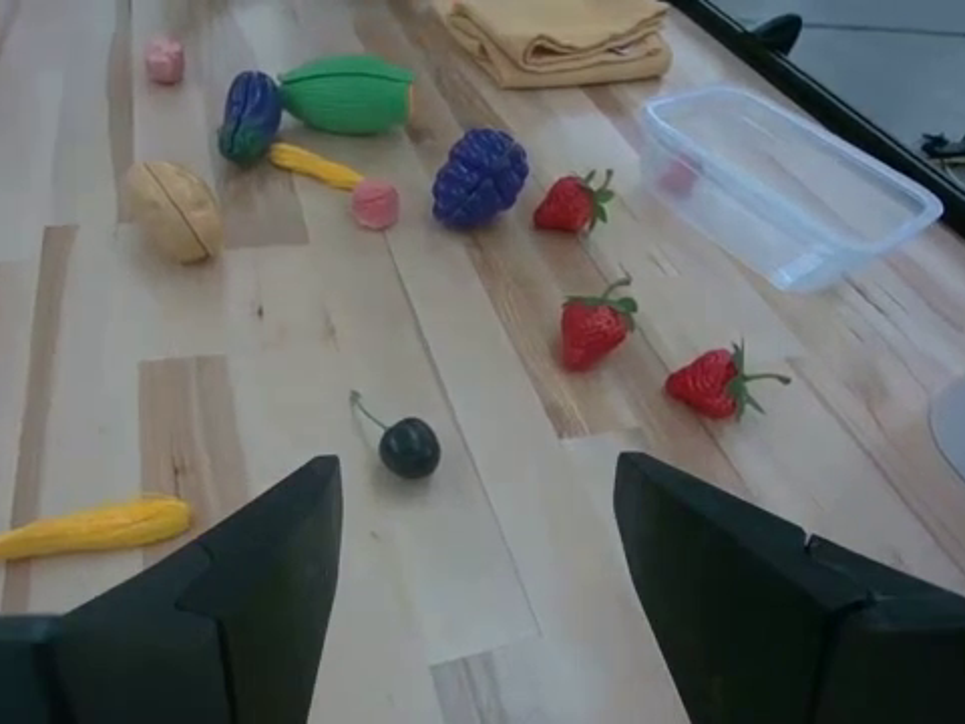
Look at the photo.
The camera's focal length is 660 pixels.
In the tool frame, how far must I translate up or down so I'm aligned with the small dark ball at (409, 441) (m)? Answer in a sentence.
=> In the gripper frame, the vertical correction needed to align with the small dark ball at (409, 441) is 0.064 m down.
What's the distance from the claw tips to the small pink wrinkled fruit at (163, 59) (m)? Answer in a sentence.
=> The small pink wrinkled fruit at (163, 59) is located 0.439 m from the end effector's fingertips.
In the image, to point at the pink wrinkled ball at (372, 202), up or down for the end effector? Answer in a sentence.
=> To face the pink wrinkled ball at (372, 202) head-on, the arm should shift in its camera frame up.
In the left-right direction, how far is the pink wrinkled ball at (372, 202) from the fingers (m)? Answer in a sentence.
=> The left/right gap between the gripper fingers and the pink wrinkled ball at (372, 202) measures 0.037 m to the left.
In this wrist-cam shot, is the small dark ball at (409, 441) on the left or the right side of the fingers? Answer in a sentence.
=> To line up with the small dark ball at (409, 441), the gripper must shift left.
